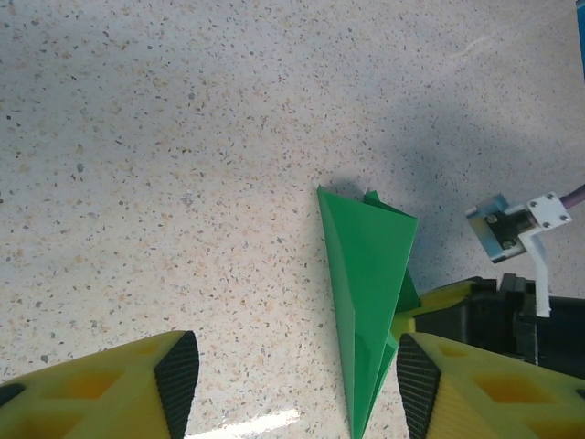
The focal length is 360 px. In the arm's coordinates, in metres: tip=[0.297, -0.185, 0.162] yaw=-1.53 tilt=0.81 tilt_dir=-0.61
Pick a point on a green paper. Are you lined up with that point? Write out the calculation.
Green paper: pixel (368, 233)
Spot straight below the gripper: (168, 304)
Error right in the image ≈ 0.127 m
Error up in the image ≈ 0.048 m
Image right, in the arm's axes = (cos(yaw), sin(yaw)) = (cos(-1.53), sin(-1.53)) = (0.041, -0.999)
Image up, in the arm's axes = (-sin(yaw), cos(yaw)) = (0.999, 0.041)
Move = error right · image right + error up · image up = 0.127 · (0.041, -0.999) + 0.048 · (0.999, 0.041) = (0.053, -0.125) m
New position = tip + move = (0.297, -0.185) + (0.053, -0.125) = (0.350, -0.310) m
Distance to move = √(0.053² + (-0.125)²) = 0.136 m
Lined up (within 0.02 m)? 0.136 ≥ 0.02, so no
